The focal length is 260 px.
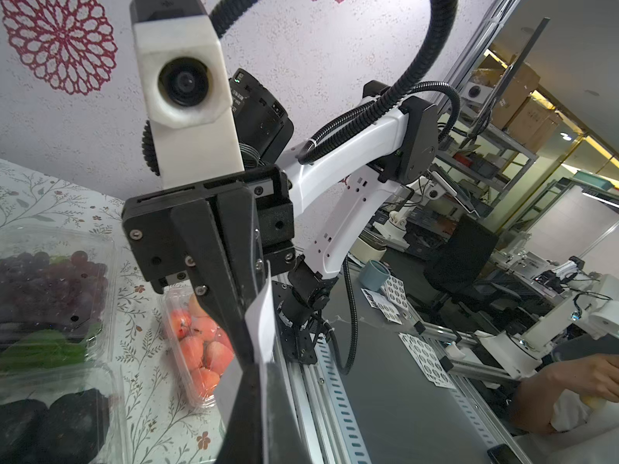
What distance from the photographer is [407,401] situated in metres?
0.580

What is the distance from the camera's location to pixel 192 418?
0.317m

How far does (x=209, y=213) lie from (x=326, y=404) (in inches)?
17.63

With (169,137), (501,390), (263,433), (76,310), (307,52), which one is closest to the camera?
(263,433)

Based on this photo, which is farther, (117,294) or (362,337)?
(362,337)

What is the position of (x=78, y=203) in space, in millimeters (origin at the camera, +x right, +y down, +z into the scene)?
(-499, -58, 489)

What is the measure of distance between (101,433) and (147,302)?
229 millimetres

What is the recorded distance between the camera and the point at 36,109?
48.5cm

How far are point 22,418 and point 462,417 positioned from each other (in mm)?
772

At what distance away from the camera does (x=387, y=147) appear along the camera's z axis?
353 millimetres

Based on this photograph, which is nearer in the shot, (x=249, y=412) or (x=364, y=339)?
(x=249, y=412)

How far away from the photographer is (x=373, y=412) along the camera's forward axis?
50.5cm

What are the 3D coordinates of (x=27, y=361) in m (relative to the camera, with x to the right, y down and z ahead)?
(-0.269, 0.117, 0.208)

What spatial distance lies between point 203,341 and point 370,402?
0.344 m

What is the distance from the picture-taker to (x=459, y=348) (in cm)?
91.9

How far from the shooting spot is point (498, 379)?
0.864m

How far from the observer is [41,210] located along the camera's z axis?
0.422 m

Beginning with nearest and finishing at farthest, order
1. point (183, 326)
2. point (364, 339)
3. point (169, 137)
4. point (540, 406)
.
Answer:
1. point (169, 137)
2. point (183, 326)
3. point (364, 339)
4. point (540, 406)

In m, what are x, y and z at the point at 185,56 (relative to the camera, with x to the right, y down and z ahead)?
(-0.049, -0.065, 0.095)

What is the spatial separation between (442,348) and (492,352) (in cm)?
26.0

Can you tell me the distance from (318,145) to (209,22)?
0.166 m

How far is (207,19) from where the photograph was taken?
0.326 ft
